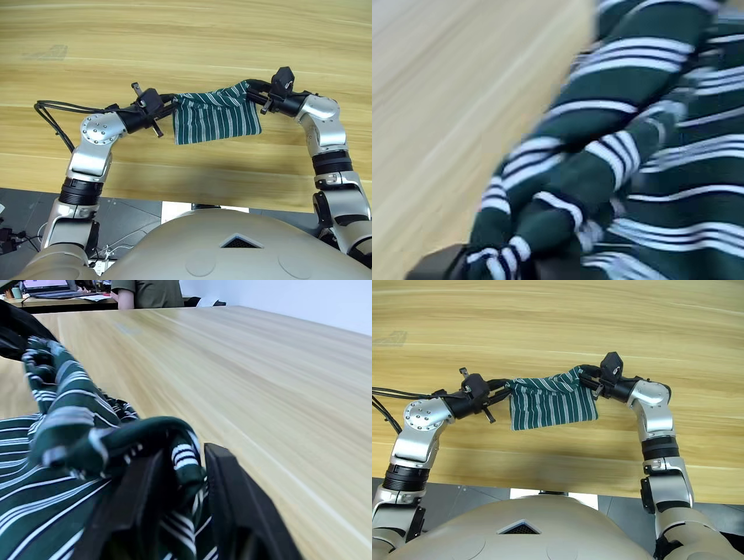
How much is the distance from the surface at 562,95 to the t-shirt near 728,217 (centimeters)?
I'd say 7.9 centimetres.

Given the surface at 490,236 and the surface at 562,95, return the one closer to the camera.
The surface at 490,236.

Please tell me the depth of the t-shirt near 728,217 as seen from the camera. Answer in centimeters.
The depth is 15.6 centimetres.

Identify whichever of the surface at 571,253 and the surface at 642,45 lies farther from the camera.
The surface at 642,45 is deeper.

What's the depth of the surface at 674,141 in this frame (centimeters)?
Roughly 18.3 centimetres.

Depth to the surface at 660,23, please. Answer in centimeters.
About 17.0 centimetres from the camera.

Say the depth of the surface at 709,199. Answer in centimeters.
It's 16.4 centimetres away.

